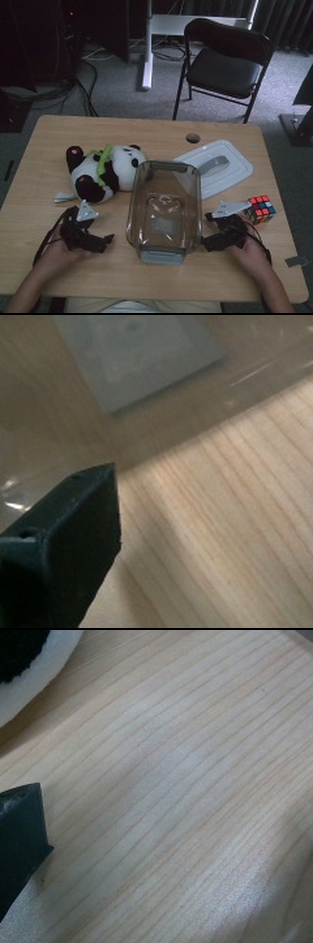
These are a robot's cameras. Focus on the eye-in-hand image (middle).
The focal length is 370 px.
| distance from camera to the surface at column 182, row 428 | 13 centimeters |
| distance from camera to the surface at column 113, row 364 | 15 centimeters |
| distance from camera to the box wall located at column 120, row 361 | 15 centimeters |
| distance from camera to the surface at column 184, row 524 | 11 centimeters |
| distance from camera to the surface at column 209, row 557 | 10 centimeters |
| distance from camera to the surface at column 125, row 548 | 11 centimeters |
